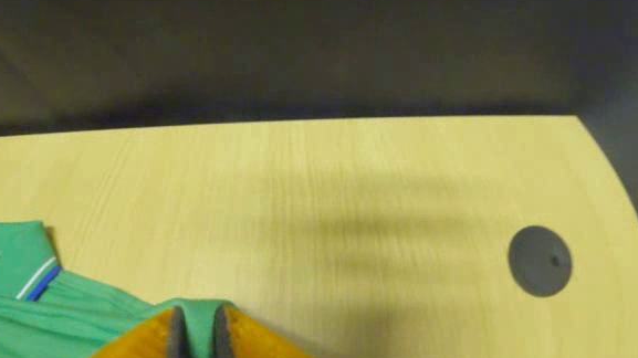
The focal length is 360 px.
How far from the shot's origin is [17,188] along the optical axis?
19.7 centimetres

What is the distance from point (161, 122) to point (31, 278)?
0.169 m

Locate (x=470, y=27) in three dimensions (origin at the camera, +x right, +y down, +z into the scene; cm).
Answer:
(11.4, -11.0, 20.8)

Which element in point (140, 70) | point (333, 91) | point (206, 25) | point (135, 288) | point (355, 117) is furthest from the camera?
point (355, 117)

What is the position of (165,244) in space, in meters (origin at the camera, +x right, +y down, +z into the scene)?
(-0.085, 0.044, 0.186)

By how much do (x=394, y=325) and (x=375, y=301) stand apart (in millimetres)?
19

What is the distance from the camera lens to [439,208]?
22.1 centimetres

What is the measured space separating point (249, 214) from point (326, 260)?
0.182ft

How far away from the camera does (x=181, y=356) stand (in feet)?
0.332

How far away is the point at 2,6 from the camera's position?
0.133 metres

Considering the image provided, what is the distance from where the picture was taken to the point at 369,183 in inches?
9.08

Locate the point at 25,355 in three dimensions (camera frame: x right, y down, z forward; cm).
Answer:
(-13.3, 10.8, 11.1)

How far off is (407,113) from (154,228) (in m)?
0.214

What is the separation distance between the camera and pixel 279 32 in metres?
0.201

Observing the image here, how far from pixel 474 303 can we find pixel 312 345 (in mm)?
94

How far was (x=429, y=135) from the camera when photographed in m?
0.269

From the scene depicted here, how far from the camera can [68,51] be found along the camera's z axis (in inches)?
7.08

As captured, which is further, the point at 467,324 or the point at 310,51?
the point at 310,51

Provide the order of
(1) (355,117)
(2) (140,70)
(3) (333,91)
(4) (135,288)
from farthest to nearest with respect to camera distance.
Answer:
1. (1) (355,117)
2. (3) (333,91)
3. (2) (140,70)
4. (4) (135,288)

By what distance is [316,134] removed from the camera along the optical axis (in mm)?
261

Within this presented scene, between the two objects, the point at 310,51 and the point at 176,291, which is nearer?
the point at 176,291

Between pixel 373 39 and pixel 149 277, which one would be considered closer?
pixel 149 277

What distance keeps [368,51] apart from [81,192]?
22.5cm
